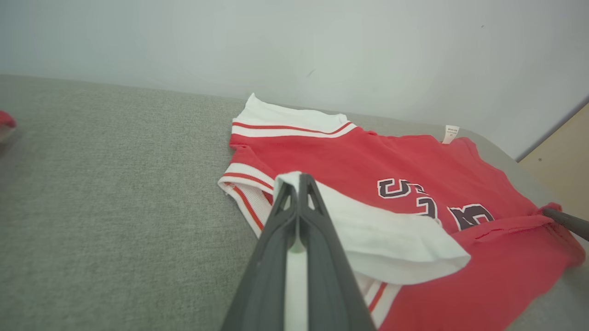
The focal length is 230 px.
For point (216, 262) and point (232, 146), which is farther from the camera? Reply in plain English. Point (232, 146) is deeper.
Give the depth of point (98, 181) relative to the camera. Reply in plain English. That's 15.0 cm.
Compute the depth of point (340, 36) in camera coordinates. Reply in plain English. Close to 43.1 cm.
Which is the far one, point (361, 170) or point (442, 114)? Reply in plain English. The farther one is point (442, 114).
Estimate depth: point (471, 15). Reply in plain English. It's roughly 47.1 cm from the lens.
